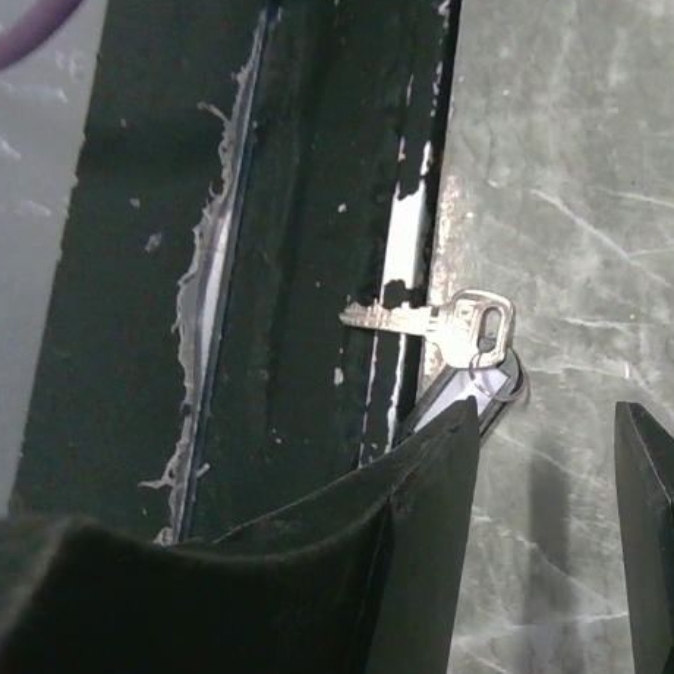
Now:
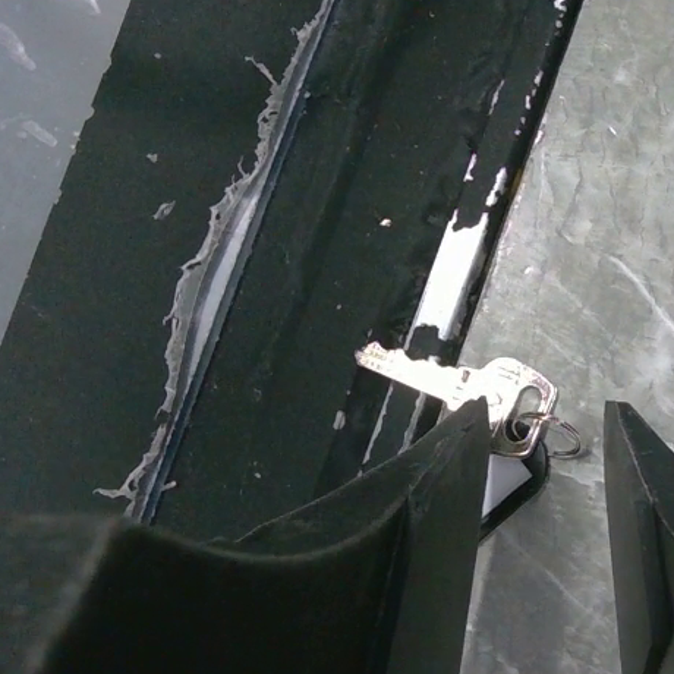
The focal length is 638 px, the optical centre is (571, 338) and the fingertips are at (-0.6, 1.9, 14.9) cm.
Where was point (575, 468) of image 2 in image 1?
[543, 362]
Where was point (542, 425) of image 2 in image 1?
[507, 335]
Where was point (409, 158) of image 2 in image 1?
[350, 154]
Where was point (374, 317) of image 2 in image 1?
[349, 285]
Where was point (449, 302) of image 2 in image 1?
[408, 258]
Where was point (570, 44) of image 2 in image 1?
[459, 38]
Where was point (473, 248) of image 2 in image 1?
[418, 211]
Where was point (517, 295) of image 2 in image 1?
[463, 238]
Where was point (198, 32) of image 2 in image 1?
[153, 97]
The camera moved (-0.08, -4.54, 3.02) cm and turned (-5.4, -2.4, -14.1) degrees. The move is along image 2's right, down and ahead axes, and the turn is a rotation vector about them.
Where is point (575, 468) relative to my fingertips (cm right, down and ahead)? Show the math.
Same point in image 1: (543, 362)
Lens distortion: small
Without the rotation = (543, 362) rotated by (5.4, 2.4, 14.1) degrees = (572, 298)
Parallax in y = 298 - 468 = -170 px
Pixels from centre = 298 - 338 = -40 px
Depth = (focal length * move down - pixels from centre * move ahead) / parallax = (638 * (-4.54) - (-40) * 3.02) / (-170) = (-2896.52 - (-120.8)) / (-170) = -2775.72 / (-170) = 16.3 cm
Right of the camera = (x - centre x) * depth / focal length = (575 - 571) * 16.3 / 638 = 0.1 cm
Down from the camera = (y - centre y) * depth / focal length = (468 - 338) * 16.3 / 638 = 3.3 cm
From the fingertips = (right, down, depth) - fingertips = (0.1, 3.3, 16.3) - (-0.6, 1.9, 14.9) = (0.7, 1.4, 1.4) cm
Between the fingers? no
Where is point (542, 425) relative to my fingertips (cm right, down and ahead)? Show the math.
Same point in image 1: (507, 335)
Lens distortion: small
Without the rotation = (507, 335) rotated by (5.4, 2.4, 14.1) degrees = (543, 263)
Parallax in y = 263 - 425 = -162 px
Pixels from centre = 263 - 338 = -75 px
Depth = (focal length * move down - pixels from centre * move ahead) / parallax = (638 * (-4.54) - (-75) * 3.02) / (-162) = (-2896.52 - (-226.5)) / (-162) = -2670.02 / (-162) = 16.5 cm
Right of the camera = (x - centre x) * depth / focal length = (542 - 571) * 16.5 / 638 = -0.8 cm
Down from the camera = (y - centre y) * depth / focal length = (425 - 338) * 16.5 / 638 = 2.2 cm
From the fingertips = (right, down, depth) - fingertips = (-0.8, 2.2, 16.5) - (-0.6, 1.9, 14.9) = (-0.2, 0.3, 1.6) cm
Between the fingers? maybe
